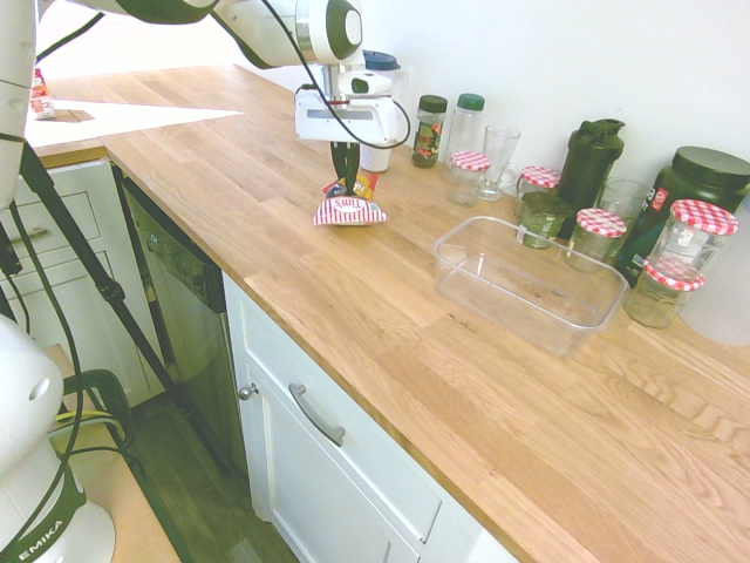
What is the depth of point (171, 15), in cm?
31.2
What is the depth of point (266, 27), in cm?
64.9
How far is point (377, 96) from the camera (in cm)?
74.5
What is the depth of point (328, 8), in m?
0.624
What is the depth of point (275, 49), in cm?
66.7
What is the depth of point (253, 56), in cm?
68.4
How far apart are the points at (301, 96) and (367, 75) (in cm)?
14.0
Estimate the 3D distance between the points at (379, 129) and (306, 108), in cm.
15.7
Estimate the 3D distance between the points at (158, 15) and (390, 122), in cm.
49.3
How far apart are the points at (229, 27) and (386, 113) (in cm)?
26.4
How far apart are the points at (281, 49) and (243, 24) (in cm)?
6.5
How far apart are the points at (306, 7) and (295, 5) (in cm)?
1.8
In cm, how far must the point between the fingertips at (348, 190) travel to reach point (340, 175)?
3.4
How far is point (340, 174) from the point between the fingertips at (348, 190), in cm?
3.6
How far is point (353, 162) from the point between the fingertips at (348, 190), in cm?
6.2
